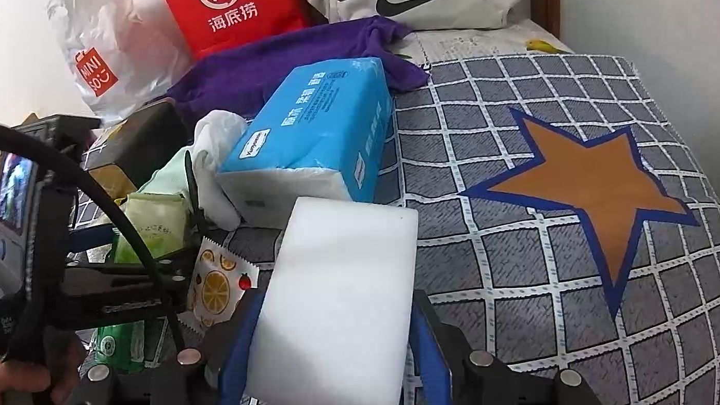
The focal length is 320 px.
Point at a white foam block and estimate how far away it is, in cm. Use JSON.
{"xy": [333, 324], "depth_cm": 9.9}
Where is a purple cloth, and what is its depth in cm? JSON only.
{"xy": [238, 79], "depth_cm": 44.5}
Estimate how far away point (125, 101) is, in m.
0.492
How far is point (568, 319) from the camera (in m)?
0.127
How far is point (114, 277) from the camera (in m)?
0.139
